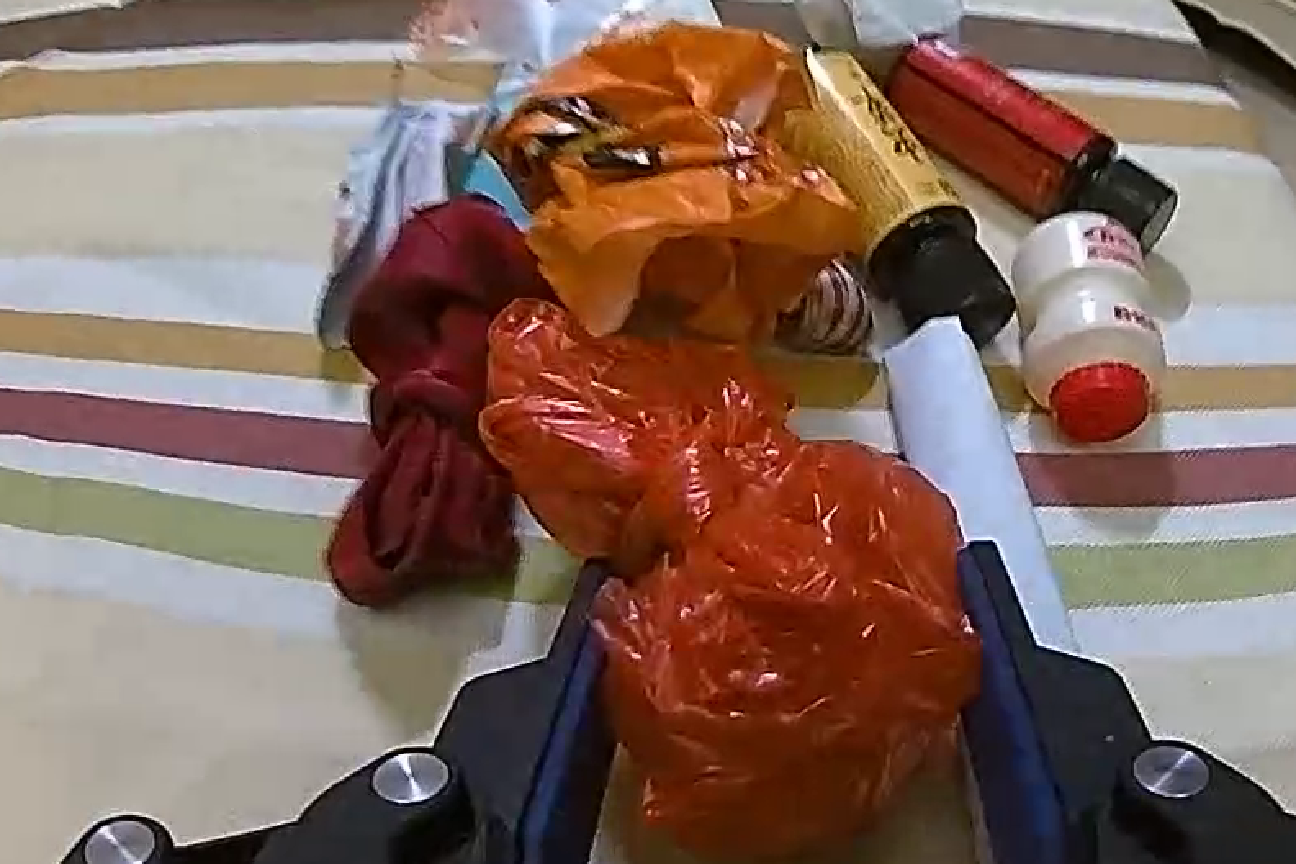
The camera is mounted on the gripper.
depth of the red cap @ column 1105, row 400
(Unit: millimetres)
It's about 162mm away.
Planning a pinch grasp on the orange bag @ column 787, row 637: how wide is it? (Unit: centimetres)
I'd put it at 4cm.
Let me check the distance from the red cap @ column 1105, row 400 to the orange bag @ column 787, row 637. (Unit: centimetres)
approx 9cm
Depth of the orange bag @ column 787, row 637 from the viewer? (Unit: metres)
Around 0.10m.
